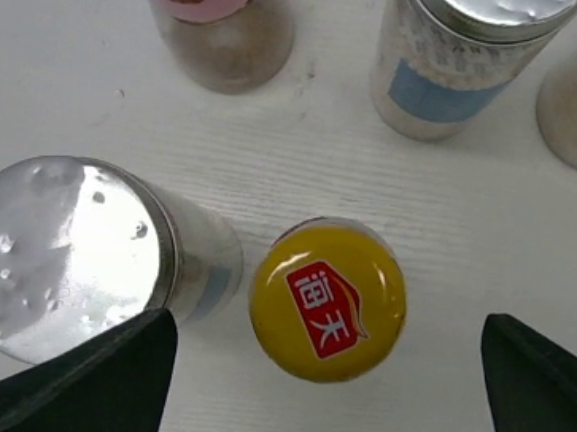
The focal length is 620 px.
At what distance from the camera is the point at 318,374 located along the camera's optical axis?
0.122 meters

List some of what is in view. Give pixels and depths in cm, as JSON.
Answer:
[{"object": "yellow-capped bottle", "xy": [328, 300], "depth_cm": 12.1}]

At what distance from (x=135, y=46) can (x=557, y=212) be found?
22.8 centimetres

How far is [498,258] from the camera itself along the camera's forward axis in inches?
11.90

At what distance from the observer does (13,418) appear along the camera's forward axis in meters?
0.084

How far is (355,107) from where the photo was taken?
1.032 ft

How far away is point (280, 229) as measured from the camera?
12.26 inches

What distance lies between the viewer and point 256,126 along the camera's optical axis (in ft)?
1.041

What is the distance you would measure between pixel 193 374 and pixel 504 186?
0.181 metres

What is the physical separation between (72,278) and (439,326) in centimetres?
19.2

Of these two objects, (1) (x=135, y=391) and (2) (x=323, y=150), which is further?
(2) (x=323, y=150)

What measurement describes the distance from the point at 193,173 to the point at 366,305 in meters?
0.209

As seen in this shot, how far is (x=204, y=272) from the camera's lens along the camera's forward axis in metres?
0.218

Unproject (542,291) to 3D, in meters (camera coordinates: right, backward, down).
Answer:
(0.128, -0.299, 0.038)

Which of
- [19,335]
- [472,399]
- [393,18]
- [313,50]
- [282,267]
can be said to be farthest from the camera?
[313,50]

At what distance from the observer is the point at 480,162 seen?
12.10 inches

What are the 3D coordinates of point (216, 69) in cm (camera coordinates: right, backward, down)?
(-3.3, -30.0, -6.8)

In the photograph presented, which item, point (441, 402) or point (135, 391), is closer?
point (135, 391)
